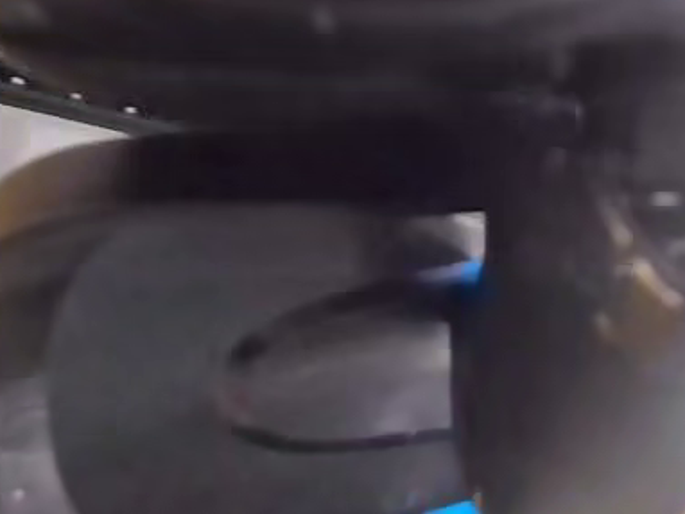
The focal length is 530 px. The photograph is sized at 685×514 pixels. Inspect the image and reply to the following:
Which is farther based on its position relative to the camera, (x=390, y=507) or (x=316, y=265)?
(x=390, y=507)

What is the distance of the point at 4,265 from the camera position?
0.236 ft

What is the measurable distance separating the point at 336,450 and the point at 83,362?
49mm

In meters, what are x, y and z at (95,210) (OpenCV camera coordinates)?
(-0.031, -0.006, 0.070)

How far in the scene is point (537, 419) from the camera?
0.069 metres

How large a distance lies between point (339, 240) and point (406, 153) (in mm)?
16

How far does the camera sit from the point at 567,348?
0.060 metres

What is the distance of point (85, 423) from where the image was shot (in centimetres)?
9.2

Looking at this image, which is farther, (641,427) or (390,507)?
(390,507)

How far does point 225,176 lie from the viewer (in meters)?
0.073

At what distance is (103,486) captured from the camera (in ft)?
0.322

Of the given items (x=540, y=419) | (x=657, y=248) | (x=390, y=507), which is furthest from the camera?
(x=390, y=507)

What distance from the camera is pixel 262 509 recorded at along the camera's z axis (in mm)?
109

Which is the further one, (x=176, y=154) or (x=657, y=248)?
(x=176, y=154)

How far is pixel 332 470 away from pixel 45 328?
59mm

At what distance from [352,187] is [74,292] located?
1.68 inches

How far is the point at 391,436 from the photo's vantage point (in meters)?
0.105

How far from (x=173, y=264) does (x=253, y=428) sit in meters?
0.038

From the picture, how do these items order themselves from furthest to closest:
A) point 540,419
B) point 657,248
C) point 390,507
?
1. point 390,507
2. point 540,419
3. point 657,248

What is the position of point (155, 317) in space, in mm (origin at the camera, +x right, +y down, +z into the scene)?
(-29, 9, 84)

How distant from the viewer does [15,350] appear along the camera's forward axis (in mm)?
83

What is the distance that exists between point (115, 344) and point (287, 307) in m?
0.027

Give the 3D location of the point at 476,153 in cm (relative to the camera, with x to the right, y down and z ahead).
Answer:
(1.6, -1.3, 6.5)
